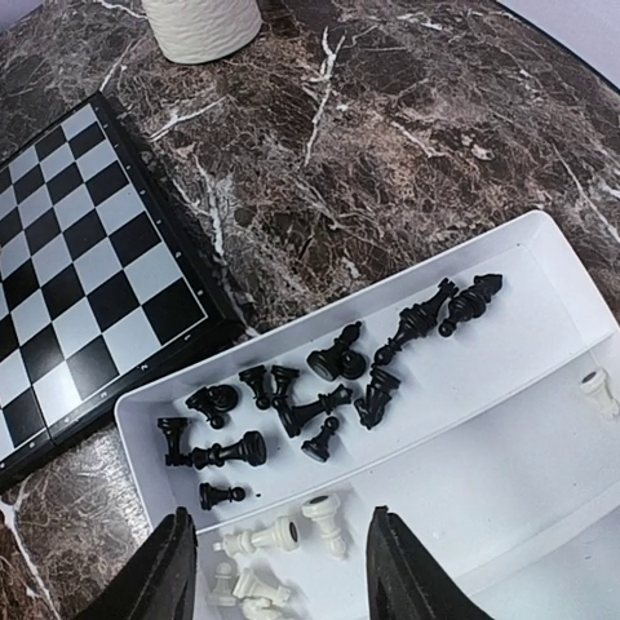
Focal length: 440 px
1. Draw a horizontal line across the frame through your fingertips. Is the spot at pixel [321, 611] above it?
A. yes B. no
B
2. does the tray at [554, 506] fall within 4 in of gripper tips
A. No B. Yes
A
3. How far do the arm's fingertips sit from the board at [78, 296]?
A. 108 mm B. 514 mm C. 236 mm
C
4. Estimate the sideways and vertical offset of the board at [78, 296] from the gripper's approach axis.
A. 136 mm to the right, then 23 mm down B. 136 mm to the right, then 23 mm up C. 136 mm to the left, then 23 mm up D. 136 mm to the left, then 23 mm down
D
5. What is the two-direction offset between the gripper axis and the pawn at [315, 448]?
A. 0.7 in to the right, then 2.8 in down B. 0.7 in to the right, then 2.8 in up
A
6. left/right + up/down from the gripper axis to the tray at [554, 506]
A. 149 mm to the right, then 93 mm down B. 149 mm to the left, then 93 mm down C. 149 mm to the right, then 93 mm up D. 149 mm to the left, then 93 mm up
A
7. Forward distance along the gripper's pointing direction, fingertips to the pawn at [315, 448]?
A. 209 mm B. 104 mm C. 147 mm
B
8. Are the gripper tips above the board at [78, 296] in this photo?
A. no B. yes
A
